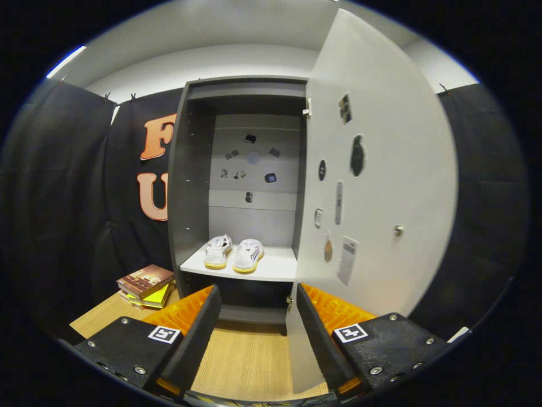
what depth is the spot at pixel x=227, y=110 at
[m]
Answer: 0.623 metres.
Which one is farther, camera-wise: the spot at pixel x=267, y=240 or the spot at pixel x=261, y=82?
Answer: The spot at pixel x=267, y=240.
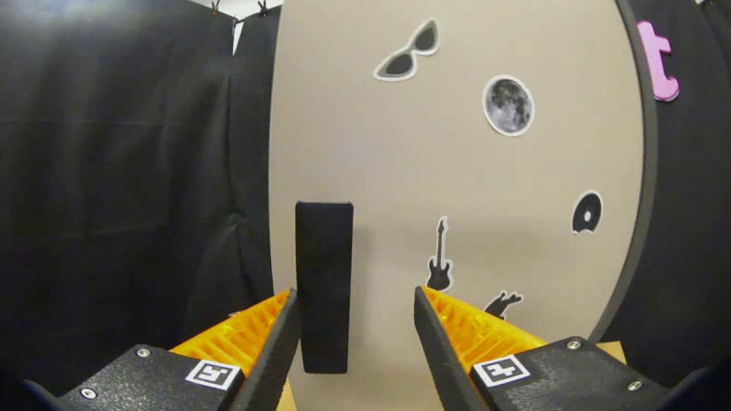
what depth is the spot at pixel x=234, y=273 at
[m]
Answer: 1.054 metres.
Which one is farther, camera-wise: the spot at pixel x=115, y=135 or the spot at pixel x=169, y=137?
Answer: The spot at pixel x=169, y=137.
